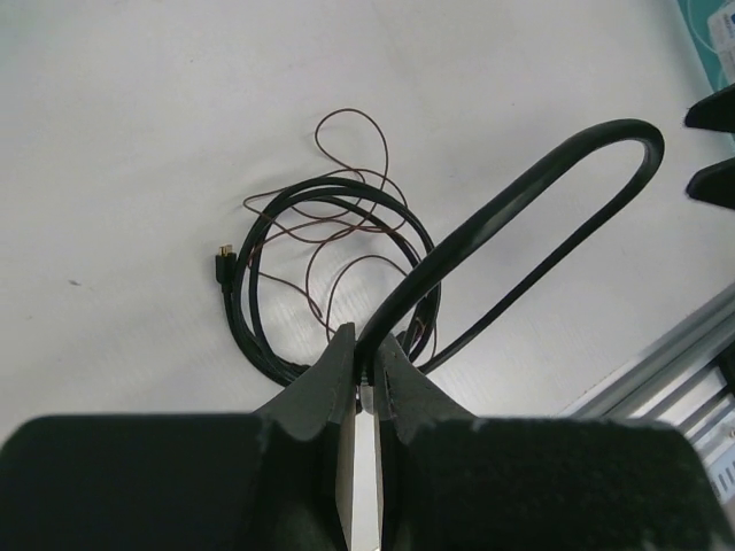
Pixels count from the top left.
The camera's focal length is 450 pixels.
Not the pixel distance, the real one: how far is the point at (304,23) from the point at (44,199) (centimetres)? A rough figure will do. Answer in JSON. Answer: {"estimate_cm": 24}
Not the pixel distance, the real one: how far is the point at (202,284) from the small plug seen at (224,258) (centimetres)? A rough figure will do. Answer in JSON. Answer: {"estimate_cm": 3}
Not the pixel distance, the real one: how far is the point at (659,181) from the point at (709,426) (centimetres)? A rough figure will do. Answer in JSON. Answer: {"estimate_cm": 25}
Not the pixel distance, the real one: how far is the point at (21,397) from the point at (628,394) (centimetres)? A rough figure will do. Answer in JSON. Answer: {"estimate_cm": 49}
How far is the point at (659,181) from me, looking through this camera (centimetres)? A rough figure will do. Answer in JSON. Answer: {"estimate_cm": 44}
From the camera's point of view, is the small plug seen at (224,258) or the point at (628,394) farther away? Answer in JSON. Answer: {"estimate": "point at (628,394)"}
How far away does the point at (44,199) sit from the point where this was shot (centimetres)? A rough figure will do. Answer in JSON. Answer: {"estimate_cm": 30}
